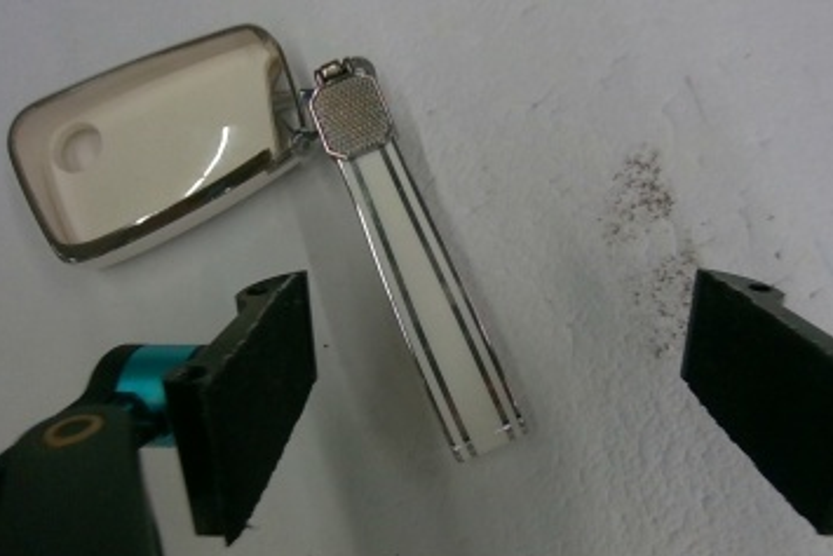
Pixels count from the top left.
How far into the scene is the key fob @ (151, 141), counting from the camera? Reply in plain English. I'd say 5.0 inches.
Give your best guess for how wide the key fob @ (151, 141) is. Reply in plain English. Probably around 1.8 inches.
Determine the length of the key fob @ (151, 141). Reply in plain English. Probably 2.8 inches.
